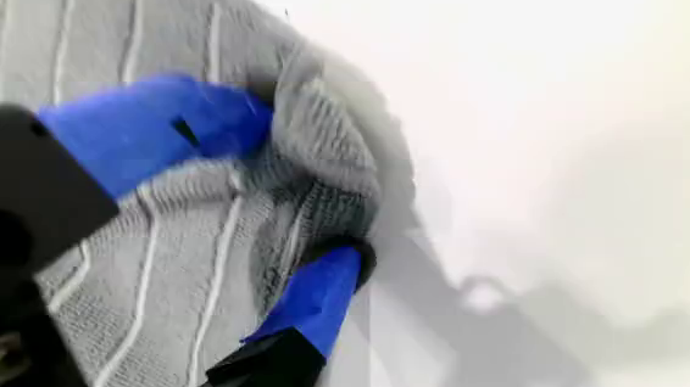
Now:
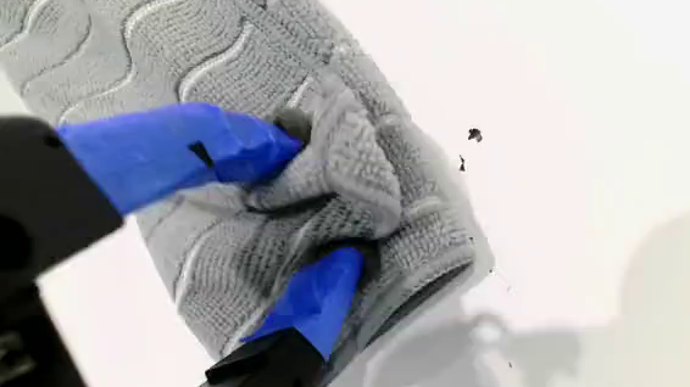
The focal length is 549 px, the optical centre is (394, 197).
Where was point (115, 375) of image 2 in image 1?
out of view
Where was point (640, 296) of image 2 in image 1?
out of view
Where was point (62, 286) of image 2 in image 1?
out of view
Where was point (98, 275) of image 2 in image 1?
out of view
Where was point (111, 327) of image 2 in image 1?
out of view
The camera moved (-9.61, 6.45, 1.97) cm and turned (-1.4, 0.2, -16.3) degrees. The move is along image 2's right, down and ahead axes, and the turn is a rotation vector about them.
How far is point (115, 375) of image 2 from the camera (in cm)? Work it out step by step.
Same point in image 1: out of view, so can't triangulate
Depth ≈ 21.9 cm
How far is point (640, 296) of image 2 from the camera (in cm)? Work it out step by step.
Same point in image 1: out of view, so can't triangulate
Depth ≈ 13.9 cm
